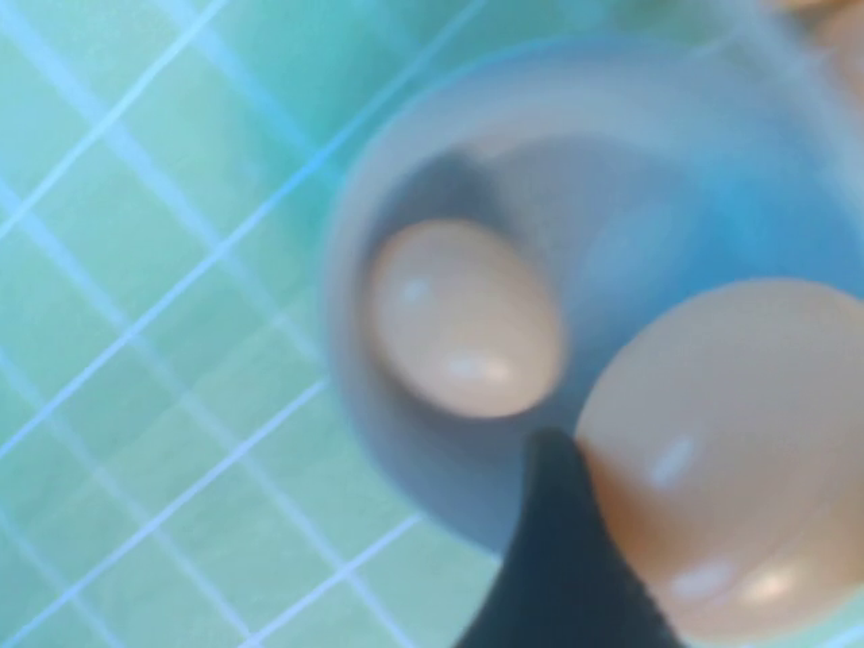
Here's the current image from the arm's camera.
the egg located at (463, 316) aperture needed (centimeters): 5.3
